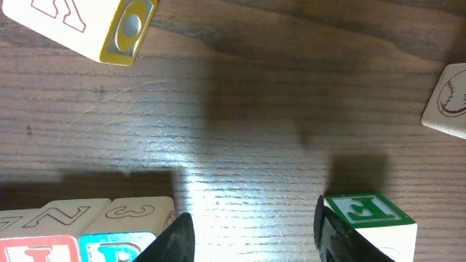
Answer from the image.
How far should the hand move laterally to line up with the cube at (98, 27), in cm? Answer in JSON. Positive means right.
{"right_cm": -4.6}
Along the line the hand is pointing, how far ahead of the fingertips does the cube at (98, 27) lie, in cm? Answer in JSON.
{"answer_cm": 1.3}
